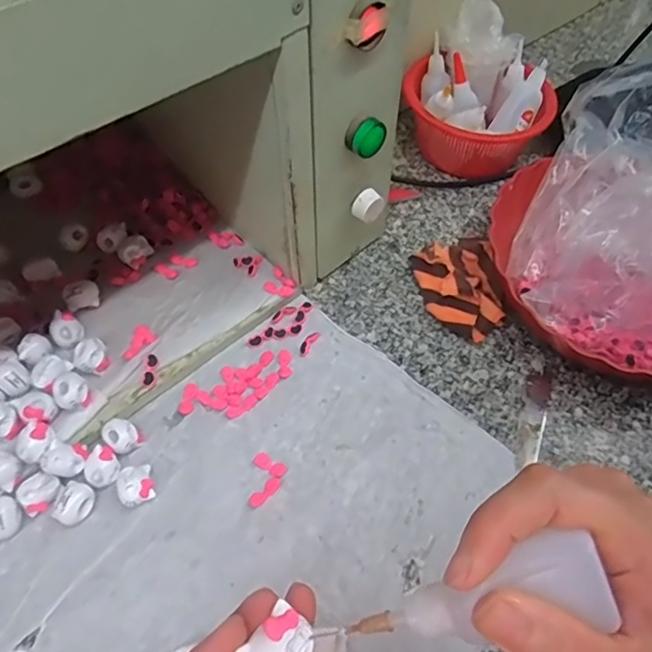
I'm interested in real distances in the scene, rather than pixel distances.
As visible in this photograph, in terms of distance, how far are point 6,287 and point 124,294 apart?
0.276ft

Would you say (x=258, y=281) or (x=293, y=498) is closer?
(x=293, y=498)

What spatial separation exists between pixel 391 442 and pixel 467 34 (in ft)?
1.340

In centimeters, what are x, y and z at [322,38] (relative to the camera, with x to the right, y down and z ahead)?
(-0.2, -16.5, 32.7)

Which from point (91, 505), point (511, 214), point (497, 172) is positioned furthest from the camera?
point (497, 172)

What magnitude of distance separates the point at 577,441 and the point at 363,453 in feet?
0.544

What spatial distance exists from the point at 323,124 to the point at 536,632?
0.314 metres

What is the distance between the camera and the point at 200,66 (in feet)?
0.920

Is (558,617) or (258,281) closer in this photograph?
(558,617)

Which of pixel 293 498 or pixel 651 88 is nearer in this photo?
pixel 293 498

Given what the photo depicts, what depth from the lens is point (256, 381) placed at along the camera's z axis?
1.481 feet

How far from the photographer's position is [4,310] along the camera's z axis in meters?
0.462

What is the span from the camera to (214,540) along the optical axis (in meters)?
0.385

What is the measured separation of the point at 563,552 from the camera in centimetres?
17.1

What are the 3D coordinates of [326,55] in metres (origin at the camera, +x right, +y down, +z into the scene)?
(0.000, -0.160, 0.337)

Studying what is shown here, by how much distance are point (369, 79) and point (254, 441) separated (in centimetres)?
26.7

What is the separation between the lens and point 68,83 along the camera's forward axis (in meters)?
0.243

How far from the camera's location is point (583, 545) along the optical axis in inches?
6.71

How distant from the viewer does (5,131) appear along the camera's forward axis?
0.777ft

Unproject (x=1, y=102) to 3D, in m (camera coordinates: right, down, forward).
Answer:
(-0.123, -0.085, 0.229)

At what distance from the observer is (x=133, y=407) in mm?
436

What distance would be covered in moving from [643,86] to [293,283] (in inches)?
15.53

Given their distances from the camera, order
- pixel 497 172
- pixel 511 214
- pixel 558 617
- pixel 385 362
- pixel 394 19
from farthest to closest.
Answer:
pixel 497 172 → pixel 511 214 → pixel 385 362 → pixel 394 19 → pixel 558 617
